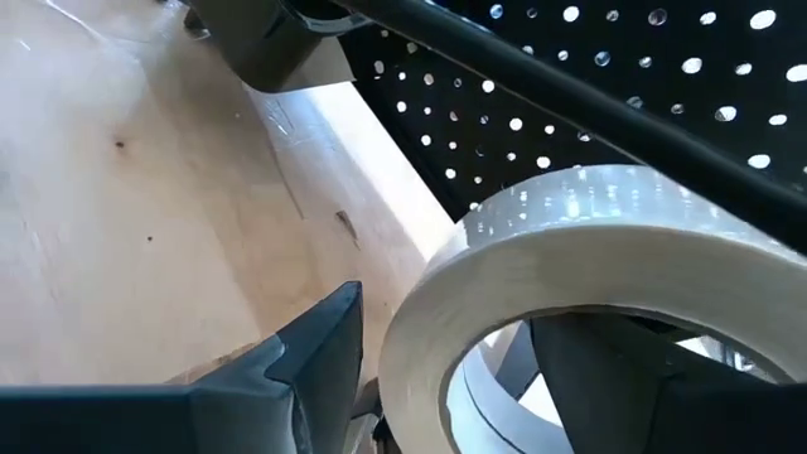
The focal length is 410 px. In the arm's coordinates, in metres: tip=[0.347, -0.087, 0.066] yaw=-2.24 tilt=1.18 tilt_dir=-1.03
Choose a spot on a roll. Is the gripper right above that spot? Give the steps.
Roll: at (593, 273)
Spot straight below the gripper: (451, 297)
Gap right in the image ~ -0.003 m
Gap up in the image ~ -0.012 m (as if seen from straight overhead; perspective puts the point's pixel above the landing spot)
Image right, in the arm's axes = (cos(yaw), sin(yaw)) = (cos(-2.24), sin(-2.24)) = (-0.620, -0.784)
Image up, in the arm's axes = (-sin(yaw), cos(yaw)) = (0.784, -0.620)
Move = gap right * image right + gap up * image up = -0.003 * (-0.620, -0.784) + (-0.012) * (0.784, -0.620) = (-0.008, 0.010) m
Target = tip + move = (0.347, -0.087) + (-0.008, 0.010) = (0.339, -0.077) m
Length of the move = sqrt((-0.008)**2 + 0.010**2) = 0.013 m
Lined up (within 0.02 m)? 0.013 < 0.02, so yes
